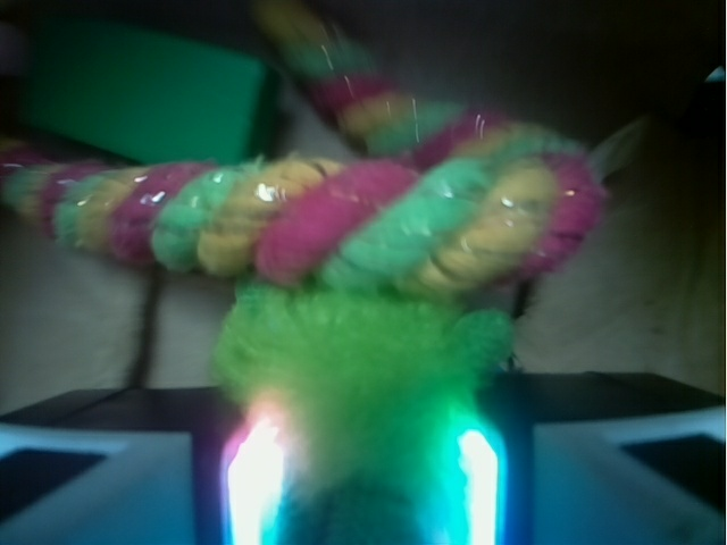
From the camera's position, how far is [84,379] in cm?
9.8

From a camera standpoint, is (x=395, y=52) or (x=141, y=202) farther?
(x=395, y=52)

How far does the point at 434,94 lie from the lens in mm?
98

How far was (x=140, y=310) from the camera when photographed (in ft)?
0.32

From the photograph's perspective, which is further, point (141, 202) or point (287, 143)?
point (287, 143)

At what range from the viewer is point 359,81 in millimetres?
90

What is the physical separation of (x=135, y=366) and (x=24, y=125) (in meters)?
0.07

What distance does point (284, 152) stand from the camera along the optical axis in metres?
0.10

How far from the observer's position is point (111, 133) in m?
0.09

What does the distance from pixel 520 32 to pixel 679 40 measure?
0.04m

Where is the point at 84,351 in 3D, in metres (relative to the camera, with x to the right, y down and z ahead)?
(-0.072, 0.020, 0.099)

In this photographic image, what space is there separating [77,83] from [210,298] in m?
0.06

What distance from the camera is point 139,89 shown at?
3.23 inches

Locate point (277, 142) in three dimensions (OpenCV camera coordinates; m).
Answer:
(-0.018, -0.037, 0.101)

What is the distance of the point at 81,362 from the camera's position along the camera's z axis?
0.10m

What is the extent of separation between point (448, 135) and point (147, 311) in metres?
0.09

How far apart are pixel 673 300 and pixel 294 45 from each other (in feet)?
0.40

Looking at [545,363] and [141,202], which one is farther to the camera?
[545,363]

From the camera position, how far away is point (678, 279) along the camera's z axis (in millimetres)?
97

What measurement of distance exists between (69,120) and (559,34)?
12.5 cm

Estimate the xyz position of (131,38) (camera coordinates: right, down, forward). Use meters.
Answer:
(-0.049, -0.055, 0.080)
